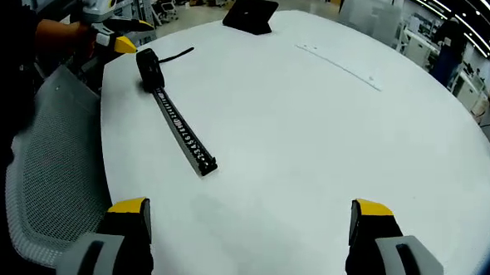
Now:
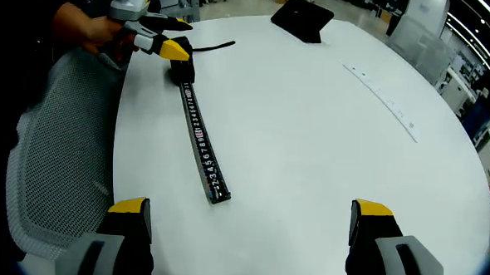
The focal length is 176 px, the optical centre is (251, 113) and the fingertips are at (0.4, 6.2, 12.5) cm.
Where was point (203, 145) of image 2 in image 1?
[189, 138]
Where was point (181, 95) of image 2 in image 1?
[155, 98]
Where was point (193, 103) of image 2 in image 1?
[167, 102]
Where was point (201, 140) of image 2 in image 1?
[185, 134]
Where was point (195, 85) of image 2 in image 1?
[166, 89]
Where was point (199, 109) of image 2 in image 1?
[174, 105]
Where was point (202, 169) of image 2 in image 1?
[192, 158]
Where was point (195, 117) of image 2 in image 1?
[174, 114]
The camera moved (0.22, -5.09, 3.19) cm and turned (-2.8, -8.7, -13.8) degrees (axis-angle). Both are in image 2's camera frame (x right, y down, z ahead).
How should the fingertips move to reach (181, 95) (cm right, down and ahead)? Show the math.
Match in image 1: (155, 98)
Lens distortion: too large to triangulate
Estimated depth ≈ 31.3 cm
Right of the camera ≈ -13.2 cm
Down from the camera ≈ -3.6 cm
Offset = (right, down, depth) - fingertips = (-13.2, -3.6, 31.3) - (0.4, 6.2, 12.5) = (-13.6, -9.8, 18.8) cm
If I closed now, would that point be between the fingertips? no
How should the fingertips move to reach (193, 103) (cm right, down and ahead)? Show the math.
Match in image 1: (167, 102)
Lens distortion: too large to triangulate
Estimated depth ≈ 28.7 cm
Right of the camera ≈ -9.9 cm
Down from the camera ≈ -1.8 cm
Offset = (right, down, depth) - fingertips = (-9.9, -1.8, 28.7) - (0.4, 6.2, 12.5) = (-10.3, -8.0, 16.2) cm
If I closed now, would that point be between the fingertips? no
